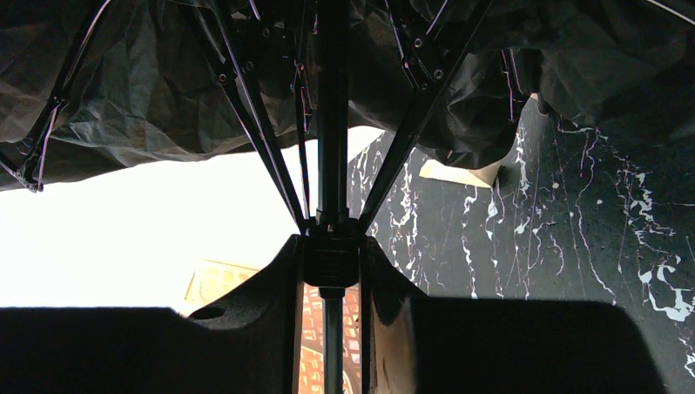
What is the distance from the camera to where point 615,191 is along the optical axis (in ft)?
1.04

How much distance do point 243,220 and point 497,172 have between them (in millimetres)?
526

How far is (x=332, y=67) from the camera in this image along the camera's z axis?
120 mm

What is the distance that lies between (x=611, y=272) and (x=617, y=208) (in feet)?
0.18

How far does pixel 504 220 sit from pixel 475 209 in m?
0.05

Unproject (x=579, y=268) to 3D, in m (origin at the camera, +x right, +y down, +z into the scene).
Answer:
(0.205, 0.063, 0.327)

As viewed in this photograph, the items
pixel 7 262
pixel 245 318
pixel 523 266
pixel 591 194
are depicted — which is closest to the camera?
pixel 245 318

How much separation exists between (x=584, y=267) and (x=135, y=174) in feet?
2.38

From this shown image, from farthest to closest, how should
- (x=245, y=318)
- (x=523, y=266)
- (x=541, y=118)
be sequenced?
(x=541, y=118) > (x=523, y=266) > (x=245, y=318)

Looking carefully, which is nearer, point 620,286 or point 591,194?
point 620,286

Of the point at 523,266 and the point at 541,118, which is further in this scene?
the point at 541,118

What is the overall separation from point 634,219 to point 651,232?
0.02 metres

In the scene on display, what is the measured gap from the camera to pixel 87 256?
0.63 m

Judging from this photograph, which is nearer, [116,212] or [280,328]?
[280,328]

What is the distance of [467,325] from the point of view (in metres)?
0.03

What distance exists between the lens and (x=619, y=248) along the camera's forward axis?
0.30m

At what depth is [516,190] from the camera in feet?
1.35

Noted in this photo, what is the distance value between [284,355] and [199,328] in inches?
2.14

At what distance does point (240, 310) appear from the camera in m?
0.07

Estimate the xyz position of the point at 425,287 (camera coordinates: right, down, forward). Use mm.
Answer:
(104, 120, 502)

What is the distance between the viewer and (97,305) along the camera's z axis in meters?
0.61

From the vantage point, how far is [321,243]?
132 mm

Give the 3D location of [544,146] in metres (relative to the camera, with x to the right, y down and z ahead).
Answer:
(0.210, -0.054, 0.397)
